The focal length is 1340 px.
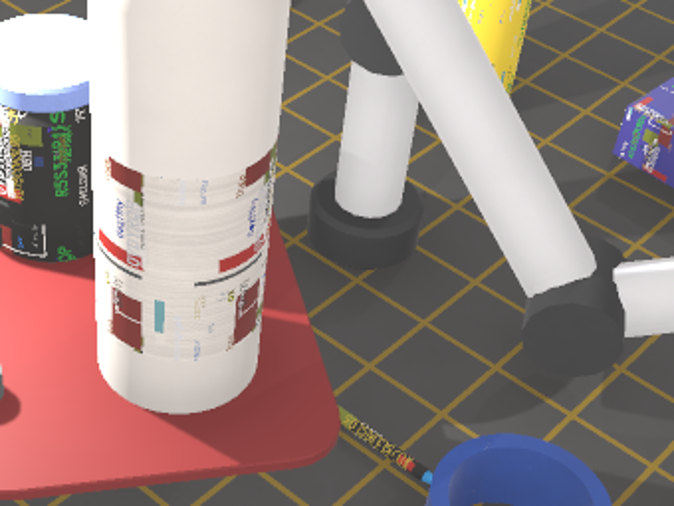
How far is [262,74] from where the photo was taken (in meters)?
0.581

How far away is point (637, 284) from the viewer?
80.2 cm

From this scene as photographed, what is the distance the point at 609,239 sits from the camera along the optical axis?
0.954m

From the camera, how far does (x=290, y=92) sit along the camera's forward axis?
41.40 inches

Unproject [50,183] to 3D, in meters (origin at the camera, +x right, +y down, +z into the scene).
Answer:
(-0.157, -0.039, 0.732)

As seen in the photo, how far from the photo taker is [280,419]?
70.3 centimetres

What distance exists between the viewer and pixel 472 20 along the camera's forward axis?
985 millimetres

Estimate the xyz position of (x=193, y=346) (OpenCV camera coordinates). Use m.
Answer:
(-0.072, 0.046, 0.667)

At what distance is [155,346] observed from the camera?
666 mm

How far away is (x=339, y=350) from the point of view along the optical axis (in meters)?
0.843

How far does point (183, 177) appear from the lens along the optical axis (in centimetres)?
59.7
